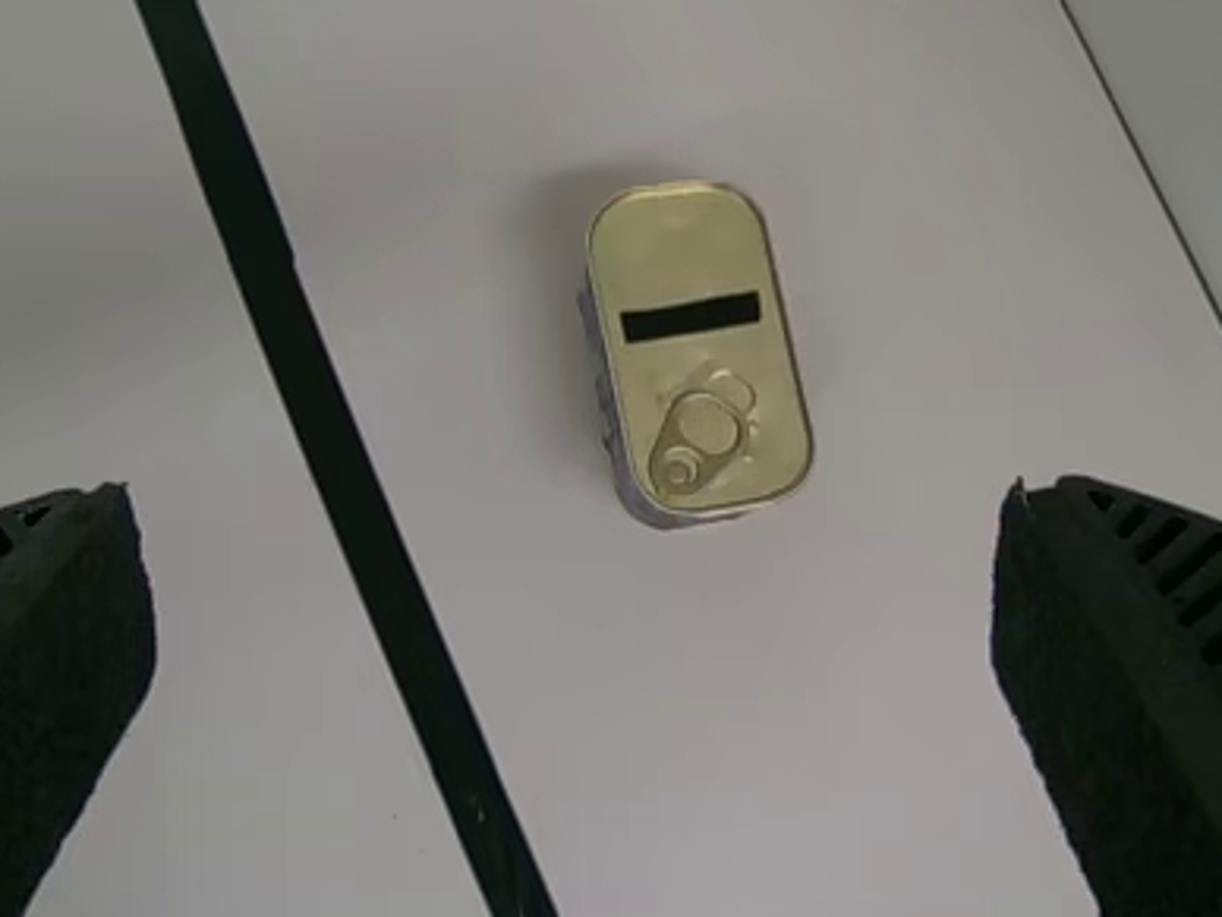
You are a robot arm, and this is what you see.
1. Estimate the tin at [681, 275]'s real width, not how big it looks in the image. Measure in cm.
5.9 centimeters
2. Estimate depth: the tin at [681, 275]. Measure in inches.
14.7 inches
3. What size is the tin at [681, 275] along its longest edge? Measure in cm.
10.2 centimeters
